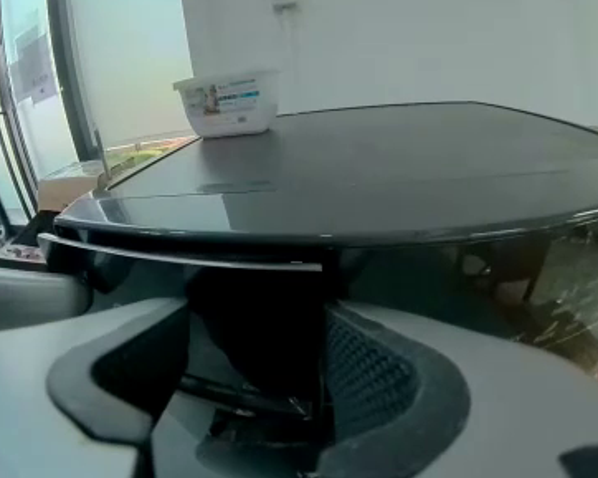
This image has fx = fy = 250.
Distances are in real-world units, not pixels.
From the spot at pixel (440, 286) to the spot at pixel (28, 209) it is two hundred forty-nine centimetres.
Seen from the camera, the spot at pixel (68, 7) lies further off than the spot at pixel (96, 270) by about forty-nine centimetres.
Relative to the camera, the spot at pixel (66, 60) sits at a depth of seventy-six centimetres.
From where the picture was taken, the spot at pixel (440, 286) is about twelve centimetres away.
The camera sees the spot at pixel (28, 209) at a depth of one hundred twenty-nine centimetres.
